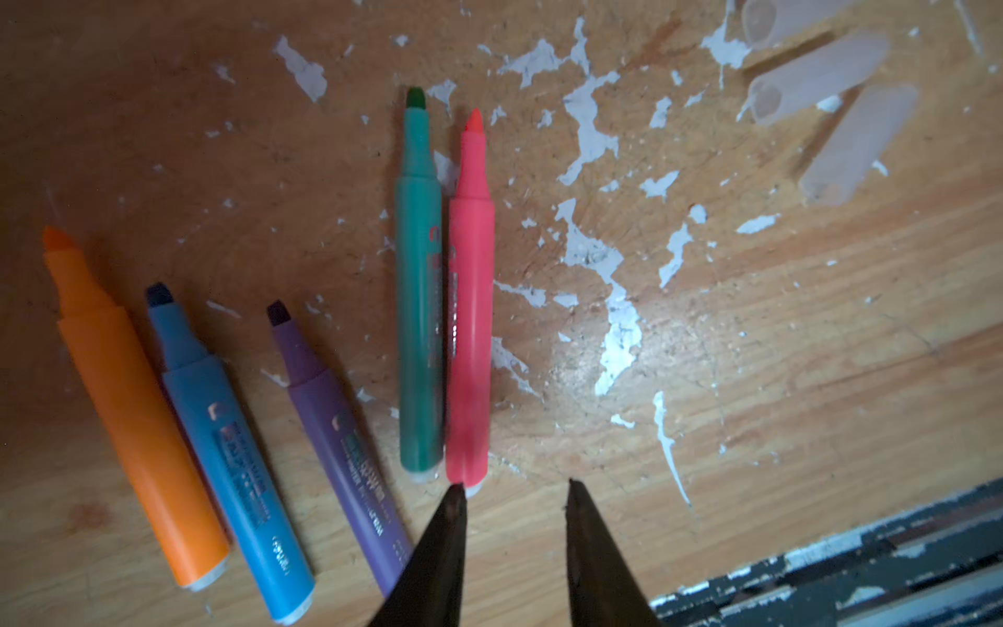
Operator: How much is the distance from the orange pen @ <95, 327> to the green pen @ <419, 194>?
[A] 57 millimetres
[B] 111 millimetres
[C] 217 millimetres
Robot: B
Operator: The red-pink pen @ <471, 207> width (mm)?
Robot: 14 millimetres
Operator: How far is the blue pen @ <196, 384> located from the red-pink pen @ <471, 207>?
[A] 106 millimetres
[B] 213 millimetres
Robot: A
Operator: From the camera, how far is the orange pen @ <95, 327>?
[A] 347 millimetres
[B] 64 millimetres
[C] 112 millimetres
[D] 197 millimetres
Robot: C
